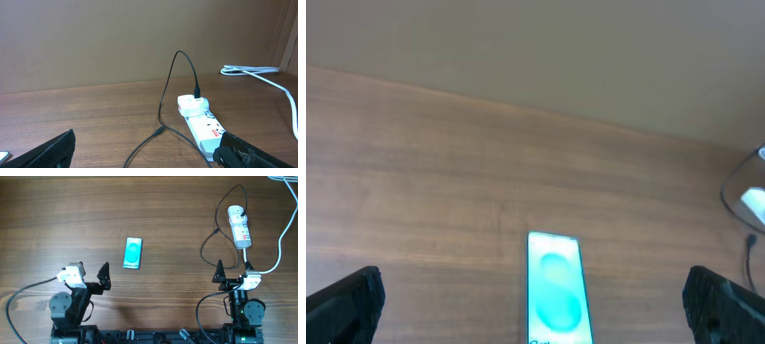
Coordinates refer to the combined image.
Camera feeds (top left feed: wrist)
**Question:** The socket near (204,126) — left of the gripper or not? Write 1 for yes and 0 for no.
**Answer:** 0

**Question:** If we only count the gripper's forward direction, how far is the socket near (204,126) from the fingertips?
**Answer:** The socket near (204,126) is 0.188 meters ahead.

